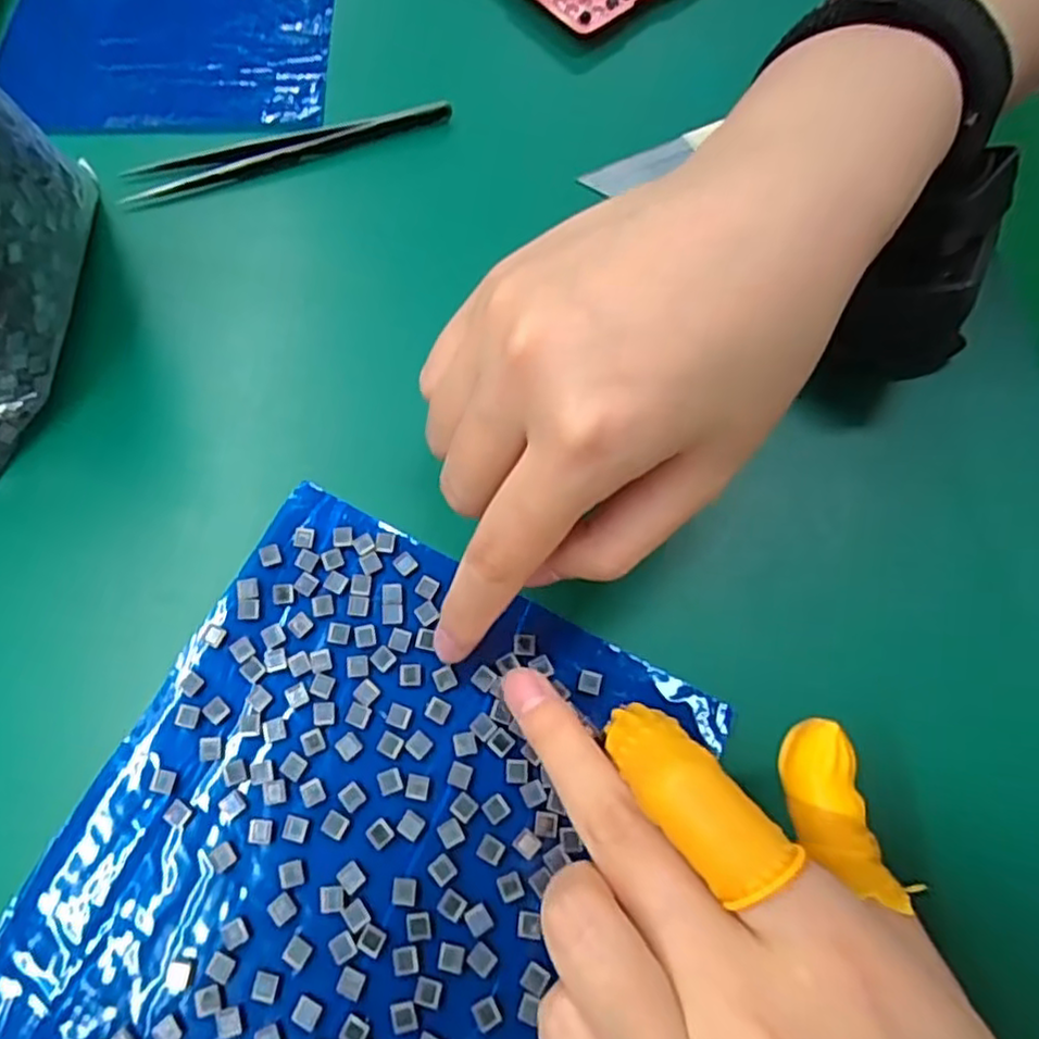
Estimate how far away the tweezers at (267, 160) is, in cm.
28.0
